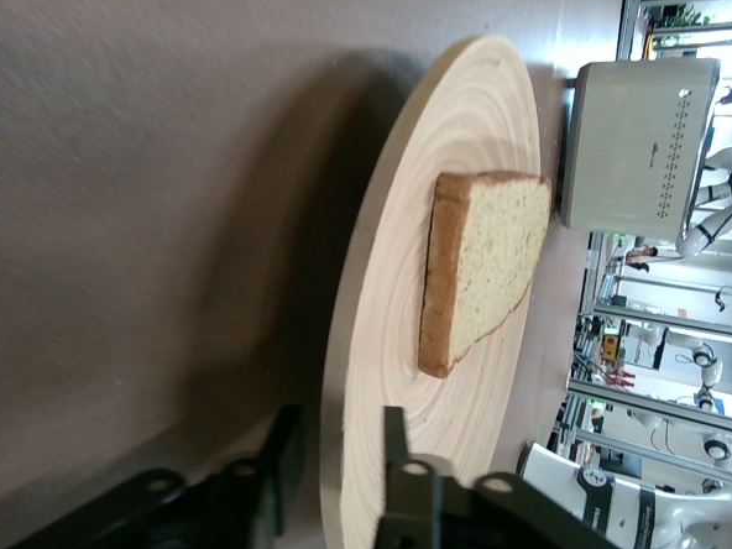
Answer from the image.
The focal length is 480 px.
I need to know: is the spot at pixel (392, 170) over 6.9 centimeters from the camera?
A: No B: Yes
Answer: B
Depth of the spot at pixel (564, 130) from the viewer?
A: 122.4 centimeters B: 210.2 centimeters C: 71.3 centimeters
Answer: C
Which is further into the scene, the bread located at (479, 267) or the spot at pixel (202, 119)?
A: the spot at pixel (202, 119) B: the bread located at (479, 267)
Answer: B
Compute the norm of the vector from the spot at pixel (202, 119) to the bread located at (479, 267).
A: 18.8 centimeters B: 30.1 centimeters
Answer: A
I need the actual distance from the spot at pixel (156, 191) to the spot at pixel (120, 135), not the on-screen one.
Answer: 1.7 centimeters
